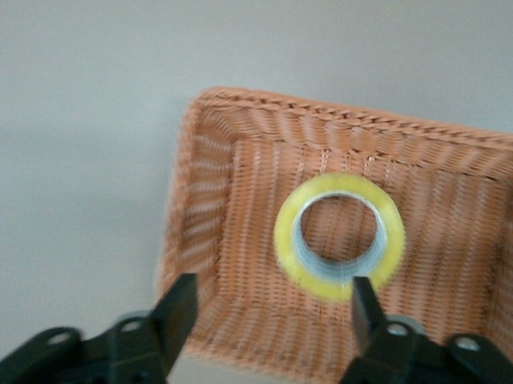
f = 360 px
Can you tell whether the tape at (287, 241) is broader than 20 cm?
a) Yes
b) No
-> b
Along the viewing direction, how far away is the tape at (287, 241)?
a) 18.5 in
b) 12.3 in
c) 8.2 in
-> b
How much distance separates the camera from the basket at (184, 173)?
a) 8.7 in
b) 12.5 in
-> b
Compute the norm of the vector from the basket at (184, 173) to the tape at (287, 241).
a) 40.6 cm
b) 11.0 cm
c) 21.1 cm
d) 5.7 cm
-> b
